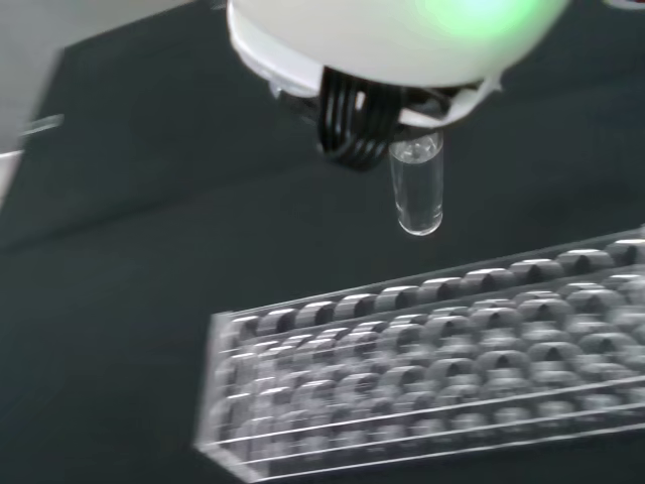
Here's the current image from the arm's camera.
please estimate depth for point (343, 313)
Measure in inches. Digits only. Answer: 16.7
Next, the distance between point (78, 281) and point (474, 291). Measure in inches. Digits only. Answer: 13.3
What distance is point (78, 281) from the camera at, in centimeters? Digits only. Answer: 53.5
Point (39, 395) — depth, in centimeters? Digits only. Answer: 47.5
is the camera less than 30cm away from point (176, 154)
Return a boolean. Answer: False
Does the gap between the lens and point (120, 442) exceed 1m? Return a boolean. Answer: False
